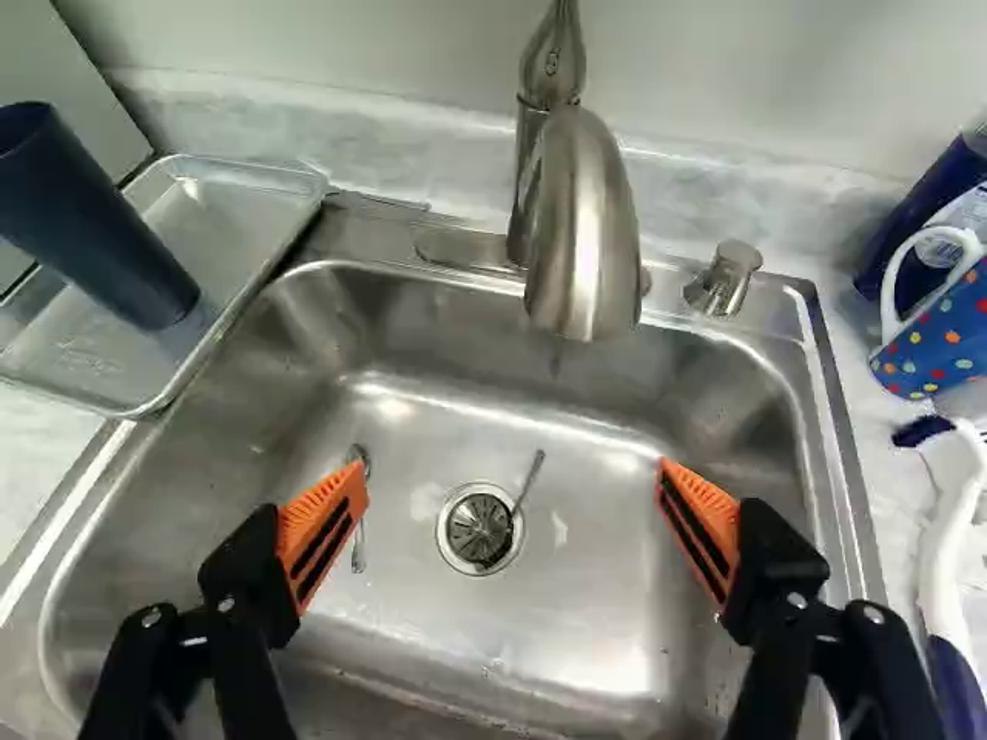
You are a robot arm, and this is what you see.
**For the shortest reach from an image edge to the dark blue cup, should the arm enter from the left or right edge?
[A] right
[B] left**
[B]

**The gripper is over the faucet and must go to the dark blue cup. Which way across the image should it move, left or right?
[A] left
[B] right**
[A]

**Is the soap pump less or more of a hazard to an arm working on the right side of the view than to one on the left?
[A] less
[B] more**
[B]

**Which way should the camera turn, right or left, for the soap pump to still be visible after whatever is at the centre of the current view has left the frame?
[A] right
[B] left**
[A]

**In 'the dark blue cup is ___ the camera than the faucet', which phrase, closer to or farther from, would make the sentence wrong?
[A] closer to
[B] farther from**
[A]

